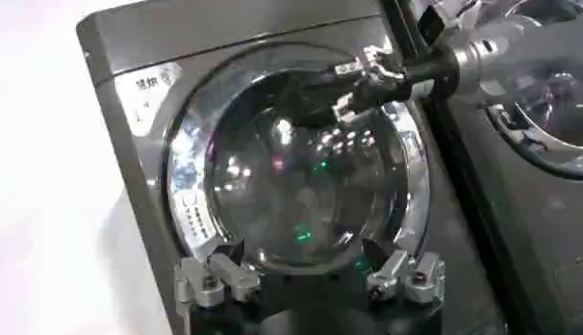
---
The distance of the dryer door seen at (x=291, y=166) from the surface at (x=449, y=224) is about 0.382 meters.
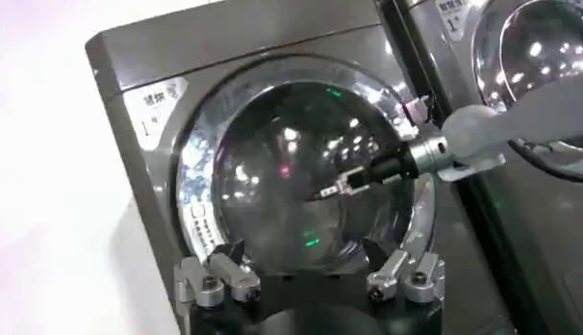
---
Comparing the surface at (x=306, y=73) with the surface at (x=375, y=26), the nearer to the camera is the surface at (x=306, y=73).
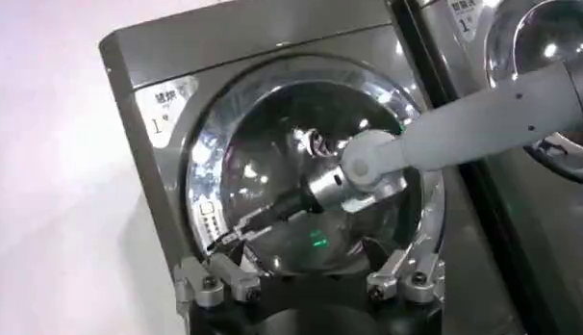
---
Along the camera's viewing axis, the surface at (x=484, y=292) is 0.681 meters out.
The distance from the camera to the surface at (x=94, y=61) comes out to 1.396 meters.
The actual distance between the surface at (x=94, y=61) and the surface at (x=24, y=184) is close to 0.586 meters.
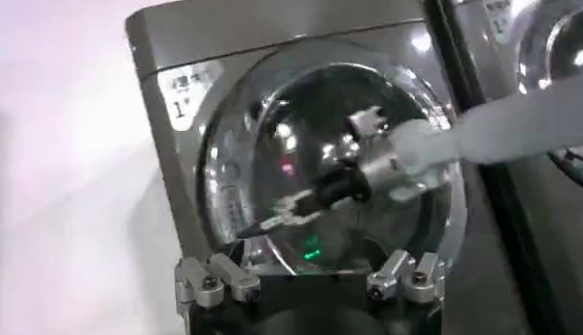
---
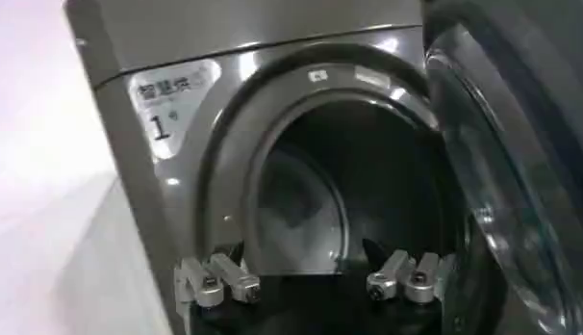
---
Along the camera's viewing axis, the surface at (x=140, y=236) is 0.408 meters out.
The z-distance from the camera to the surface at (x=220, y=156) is 0.434 meters.
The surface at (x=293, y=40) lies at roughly 0.531 meters from the camera.
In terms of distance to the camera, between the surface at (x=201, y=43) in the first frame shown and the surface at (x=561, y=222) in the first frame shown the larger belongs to the surface at (x=561, y=222) in the first frame shown.
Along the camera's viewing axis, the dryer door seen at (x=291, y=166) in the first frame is 0.667 meters out.
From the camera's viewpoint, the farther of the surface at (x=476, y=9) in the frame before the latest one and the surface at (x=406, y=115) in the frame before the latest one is the surface at (x=476, y=9) in the frame before the latest one.
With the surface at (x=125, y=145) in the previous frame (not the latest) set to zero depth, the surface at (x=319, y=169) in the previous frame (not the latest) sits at -0.685 meters.
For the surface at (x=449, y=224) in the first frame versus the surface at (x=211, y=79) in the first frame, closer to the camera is the surface at (x=211, y=79) in the first frame.
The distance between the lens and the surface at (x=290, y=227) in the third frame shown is 0.648 meters.
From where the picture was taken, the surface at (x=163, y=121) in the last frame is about 0.421 meters away.
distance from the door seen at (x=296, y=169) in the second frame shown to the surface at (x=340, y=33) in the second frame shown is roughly 0.344 meters
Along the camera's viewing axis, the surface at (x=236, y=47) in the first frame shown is 0.658 meters out.
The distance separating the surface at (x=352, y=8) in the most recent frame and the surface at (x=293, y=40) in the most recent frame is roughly 0.169 meters.
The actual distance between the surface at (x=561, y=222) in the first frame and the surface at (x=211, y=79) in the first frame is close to 0.901 meters.
